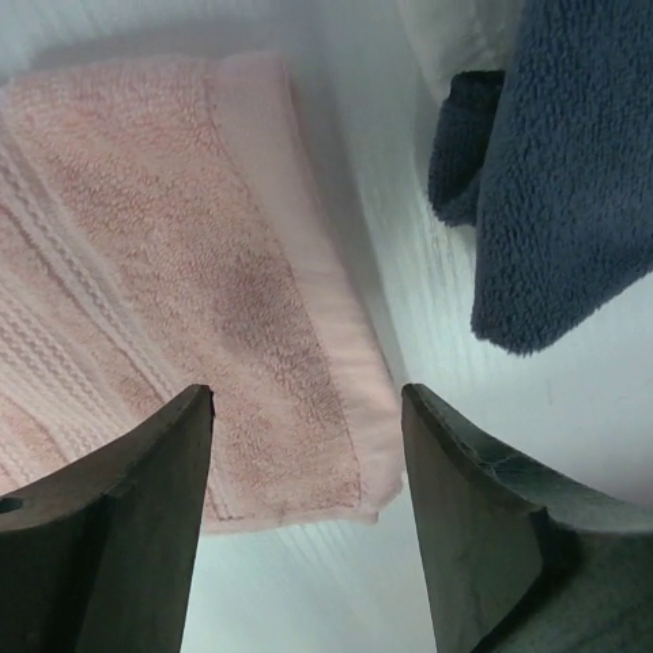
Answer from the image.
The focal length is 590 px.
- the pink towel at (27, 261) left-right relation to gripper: left
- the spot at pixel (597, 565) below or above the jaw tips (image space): below
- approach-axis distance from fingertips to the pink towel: 2 cm
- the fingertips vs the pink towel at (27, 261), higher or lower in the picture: lower
